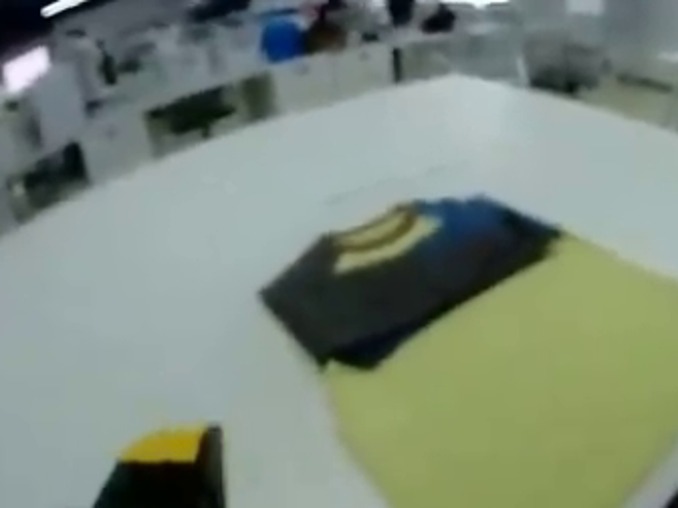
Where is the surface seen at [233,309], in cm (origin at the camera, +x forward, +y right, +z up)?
(48.1, -12.4, -6.1)

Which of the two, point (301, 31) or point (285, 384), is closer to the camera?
point (285, 384)

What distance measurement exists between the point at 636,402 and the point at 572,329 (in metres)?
0.098

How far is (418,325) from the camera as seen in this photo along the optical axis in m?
0.394

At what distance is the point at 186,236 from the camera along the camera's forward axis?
0.656m

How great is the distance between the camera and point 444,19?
9.344ft

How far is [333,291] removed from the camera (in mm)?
463

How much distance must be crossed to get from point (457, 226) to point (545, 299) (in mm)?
168

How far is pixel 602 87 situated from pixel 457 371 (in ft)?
15.302

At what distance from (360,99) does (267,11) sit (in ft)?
18.638

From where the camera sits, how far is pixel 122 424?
0.364 m

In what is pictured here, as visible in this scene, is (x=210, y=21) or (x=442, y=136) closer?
(x=442, y=136)

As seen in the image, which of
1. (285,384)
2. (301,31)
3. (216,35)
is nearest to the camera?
(285,384)

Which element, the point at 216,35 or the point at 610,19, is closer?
the point at 216,35

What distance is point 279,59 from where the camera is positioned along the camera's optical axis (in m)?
2.431

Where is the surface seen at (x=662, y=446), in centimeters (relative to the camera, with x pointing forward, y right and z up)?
(22.4, 22.4, -14.8)

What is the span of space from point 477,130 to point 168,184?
0.673 meters

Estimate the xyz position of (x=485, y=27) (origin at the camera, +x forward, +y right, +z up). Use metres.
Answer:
(2.663, 0.953, 1.654)

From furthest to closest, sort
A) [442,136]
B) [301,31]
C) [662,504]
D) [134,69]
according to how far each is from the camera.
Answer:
[134,69]
[301,31]
[442,136]
[662,504]

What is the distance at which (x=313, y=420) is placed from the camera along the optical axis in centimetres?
33.5

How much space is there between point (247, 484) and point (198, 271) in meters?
0.328

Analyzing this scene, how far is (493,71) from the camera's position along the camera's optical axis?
244.5cm

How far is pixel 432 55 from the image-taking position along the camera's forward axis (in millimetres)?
2517
